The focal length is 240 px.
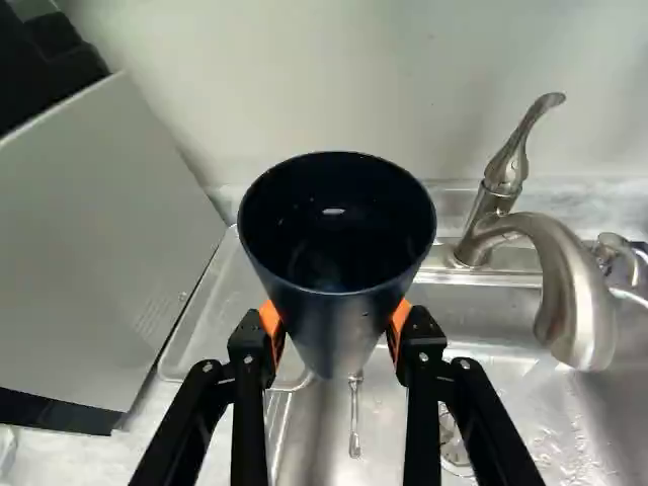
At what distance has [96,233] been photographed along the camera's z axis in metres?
0.276

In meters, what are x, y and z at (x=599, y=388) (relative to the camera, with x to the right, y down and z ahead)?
(0.496, 0.251, 0.432)

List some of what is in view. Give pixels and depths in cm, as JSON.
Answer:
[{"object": "shallow metal tray", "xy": [217, 304], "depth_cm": 43.6}]

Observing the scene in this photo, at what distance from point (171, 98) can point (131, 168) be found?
161mm

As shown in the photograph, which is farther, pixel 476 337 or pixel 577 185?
pixel 476 337

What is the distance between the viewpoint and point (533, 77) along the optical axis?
0.304 m

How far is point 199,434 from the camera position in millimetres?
103

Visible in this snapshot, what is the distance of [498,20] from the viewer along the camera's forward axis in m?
0.268

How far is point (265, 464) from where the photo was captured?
83 mm

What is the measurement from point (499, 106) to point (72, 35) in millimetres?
536

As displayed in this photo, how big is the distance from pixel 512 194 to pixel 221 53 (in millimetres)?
435

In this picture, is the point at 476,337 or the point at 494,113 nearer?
the point at 494,113

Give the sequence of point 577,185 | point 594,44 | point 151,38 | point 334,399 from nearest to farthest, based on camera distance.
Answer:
point 594,44 → point 151,38 → point 577,185 → point 334,399

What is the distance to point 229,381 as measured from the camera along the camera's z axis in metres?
0.116

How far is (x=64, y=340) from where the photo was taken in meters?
0.244

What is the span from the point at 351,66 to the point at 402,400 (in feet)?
1.923

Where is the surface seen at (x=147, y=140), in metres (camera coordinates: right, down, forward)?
(-0.259, -0.158, 0.333)

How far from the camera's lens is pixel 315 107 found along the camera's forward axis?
0.373 meters
